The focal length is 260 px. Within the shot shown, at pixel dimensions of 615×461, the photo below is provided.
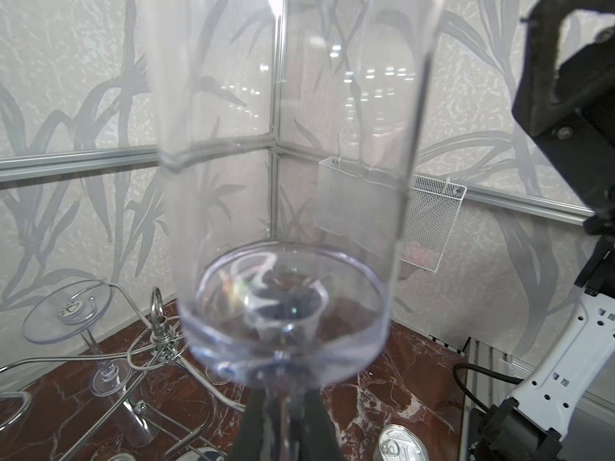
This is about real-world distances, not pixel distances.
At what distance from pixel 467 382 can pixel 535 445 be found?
23.1 cm

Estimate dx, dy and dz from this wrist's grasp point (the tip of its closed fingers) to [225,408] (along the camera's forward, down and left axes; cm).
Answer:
(39.1, 27.0, 15.1)

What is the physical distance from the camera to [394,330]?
28.71 inches

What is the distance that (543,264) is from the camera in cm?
61.4

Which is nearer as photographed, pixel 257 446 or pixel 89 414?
pixel 257 446

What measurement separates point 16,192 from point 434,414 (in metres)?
0.870

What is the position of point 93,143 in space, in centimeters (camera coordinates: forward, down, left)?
(48.2, -16.3, 42.9)

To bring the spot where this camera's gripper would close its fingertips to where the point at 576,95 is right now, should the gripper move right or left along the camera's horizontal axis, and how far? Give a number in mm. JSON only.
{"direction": "right", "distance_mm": 143}

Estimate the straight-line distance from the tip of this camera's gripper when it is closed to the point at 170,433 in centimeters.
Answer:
49.4

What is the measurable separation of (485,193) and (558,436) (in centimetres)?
41.3

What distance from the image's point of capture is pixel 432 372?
0.629 metres

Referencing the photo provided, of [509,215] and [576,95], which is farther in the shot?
[509,215]

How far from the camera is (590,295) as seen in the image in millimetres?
400

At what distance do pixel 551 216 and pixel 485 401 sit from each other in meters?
0.380

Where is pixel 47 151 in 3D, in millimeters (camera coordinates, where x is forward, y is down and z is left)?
(428, -133, 469)

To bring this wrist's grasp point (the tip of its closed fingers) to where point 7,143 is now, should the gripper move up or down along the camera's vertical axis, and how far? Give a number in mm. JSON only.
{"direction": "up", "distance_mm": 184}

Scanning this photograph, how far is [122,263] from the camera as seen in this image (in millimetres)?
601

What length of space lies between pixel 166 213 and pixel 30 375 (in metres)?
0.414

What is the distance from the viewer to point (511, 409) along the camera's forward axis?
403 millimetres

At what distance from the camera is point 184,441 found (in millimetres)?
425

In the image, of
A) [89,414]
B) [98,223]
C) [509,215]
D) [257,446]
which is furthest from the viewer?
[509,215]

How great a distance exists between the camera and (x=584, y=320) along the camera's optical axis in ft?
1.288

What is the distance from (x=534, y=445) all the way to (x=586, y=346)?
0.147 m

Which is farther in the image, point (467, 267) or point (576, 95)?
point (467, 267)

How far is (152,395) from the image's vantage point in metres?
0.485

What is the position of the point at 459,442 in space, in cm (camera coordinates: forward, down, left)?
(50.0, 36.5, -27.7)

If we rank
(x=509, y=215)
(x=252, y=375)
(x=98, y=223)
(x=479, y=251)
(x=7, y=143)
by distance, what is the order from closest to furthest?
(x=252, y=375) → (x=7, y=143) → (x=98, y=223) → (x=509, y=215) → (x=479, y=251)
